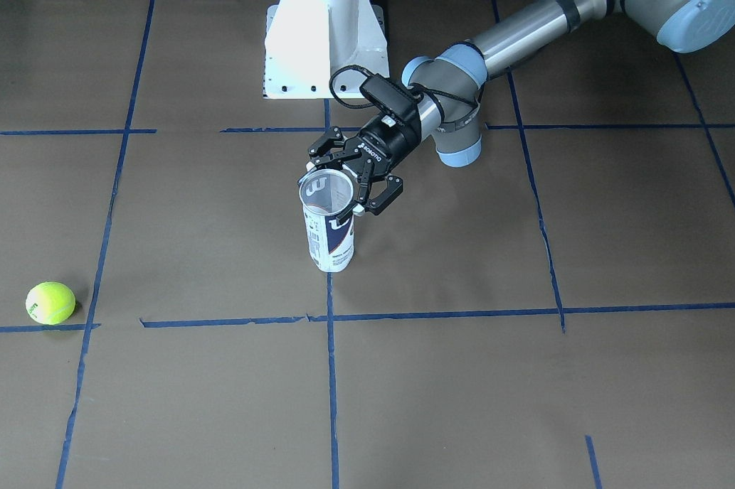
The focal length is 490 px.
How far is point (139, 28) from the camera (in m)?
1.08
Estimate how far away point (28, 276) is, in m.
0.84
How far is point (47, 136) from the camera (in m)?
0.96
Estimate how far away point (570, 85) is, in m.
1.07
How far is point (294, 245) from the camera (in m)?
0.89
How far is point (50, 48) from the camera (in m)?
1.05
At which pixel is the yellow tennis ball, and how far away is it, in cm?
(46, 303), 75.9 cm
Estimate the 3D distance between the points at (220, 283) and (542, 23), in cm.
70.8
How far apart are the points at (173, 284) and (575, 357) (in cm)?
69.3
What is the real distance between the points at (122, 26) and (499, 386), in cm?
107.8
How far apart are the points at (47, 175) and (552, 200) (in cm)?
96.2
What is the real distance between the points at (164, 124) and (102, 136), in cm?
11.8
